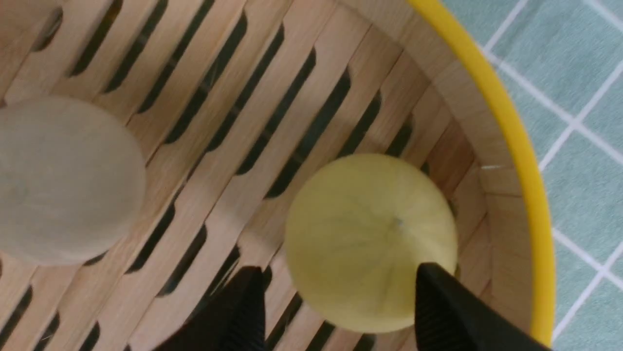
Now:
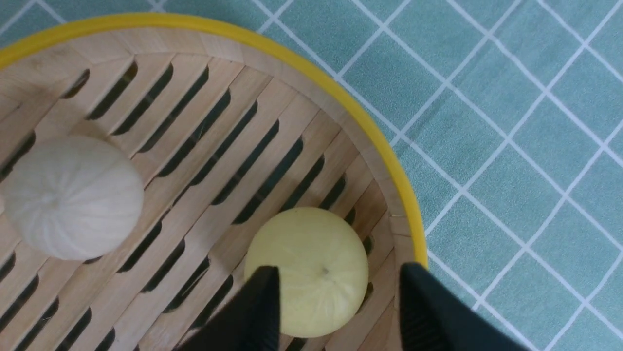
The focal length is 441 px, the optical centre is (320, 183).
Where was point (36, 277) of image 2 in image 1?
[29, 286]
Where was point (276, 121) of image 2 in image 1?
[312, 49]
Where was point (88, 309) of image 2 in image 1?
[96, 322]
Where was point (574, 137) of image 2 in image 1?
out of view
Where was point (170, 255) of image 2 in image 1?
[190, 246]
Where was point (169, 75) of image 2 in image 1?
[164, 3]
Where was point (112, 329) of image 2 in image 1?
[127, 346]
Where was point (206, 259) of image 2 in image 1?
[236, 248]
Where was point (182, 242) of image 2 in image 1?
[203, 227]
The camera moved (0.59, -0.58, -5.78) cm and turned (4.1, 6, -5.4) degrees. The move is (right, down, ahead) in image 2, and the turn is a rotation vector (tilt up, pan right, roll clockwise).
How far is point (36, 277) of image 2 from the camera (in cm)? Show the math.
In image 1: (29, 286)
Lens distortion: small
Corrected for the turn = (29, 286) rotated by (-4.1, -6, 5.4) degrees = (-60, 297)
Shift in x = -60 − 36 = -96 px
Pixels from centre = -60 − 320 = -380 px
Depth = (focal length × move right − pixels from centre × move ahead) ÷ shift = (441 × 0.59 − (-380) × (-5.78)) ÷ (-96) = (260.19 − 2196.4) ÷ (-96) = -1936.21 ÷ (-96) = 20.2 cm
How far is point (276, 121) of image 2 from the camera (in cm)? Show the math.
In image 1: (312, 49)
Lens distortion: small
Corrected for the turn = (312, 49) rotated by (-4.1, -6, 5.4) degrees = (277, 80)
Shift in y = 80 − 121 = -41 px
Pixels from centre = 80 − 183 = -103 px
Depth = (focal length × move down − pixels from centre × move ahead) ÷ shift = (441 × (-0.58) − (-103) × (-5.78)) ÷ (-41) = (-255.78 − 595.34) ÷ (-41) = -851.12 ÷ (-41) = 20.8 cm
